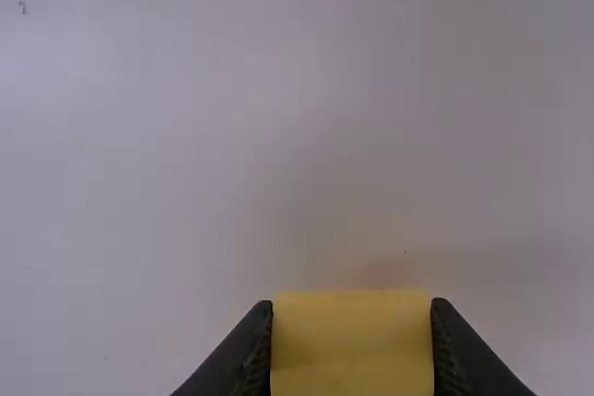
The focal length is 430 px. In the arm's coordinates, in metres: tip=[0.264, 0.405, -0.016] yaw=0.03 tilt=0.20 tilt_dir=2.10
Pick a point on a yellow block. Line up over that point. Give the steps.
Yellow block: at (351, 361)
Where the gripper would land: (354, 324)
Gap right in the image ~ 0.001 m
Gap up in the image ~ 0.001 m
Image right, in the arm's axes = (cos(yaw), sin(yaw)) = (cos(0.03), sin(0.03)) = (1.000, 0.030)
Image up, in the arm's axes = (-sin(yaw), cos(yaw)) = (-0.030, 1.000)
Move = gap right * image right + gap up * image up = 0.001 * (1.000, 0.030) + 0.001 * (-0.030, 1.000) = (0.001, 0.001) m
Goal = tip + move = (0.264, 0.405) + (0.001, 0.001) = (0.265, 0.406) m
Length of the move = sqrt(0.001**2 + 0.001**2) = 0.001 m
Lined up before moving (within 0.02 m)? 0.001 < 0.02, so yes
